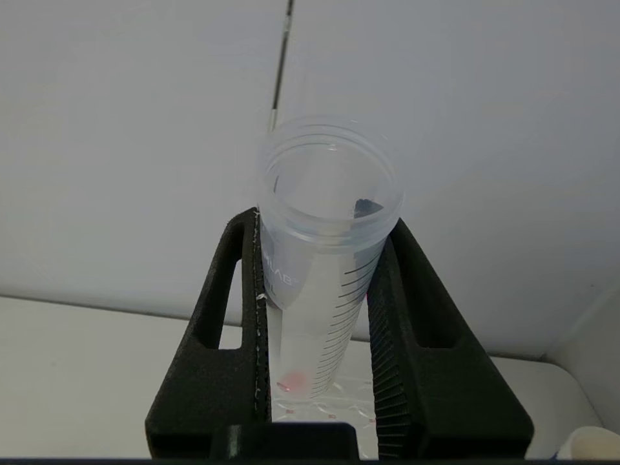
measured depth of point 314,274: 7.8 cm
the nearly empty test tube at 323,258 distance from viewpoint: 7.4 cm
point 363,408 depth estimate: 43.2 cm
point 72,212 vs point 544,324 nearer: point 72,212
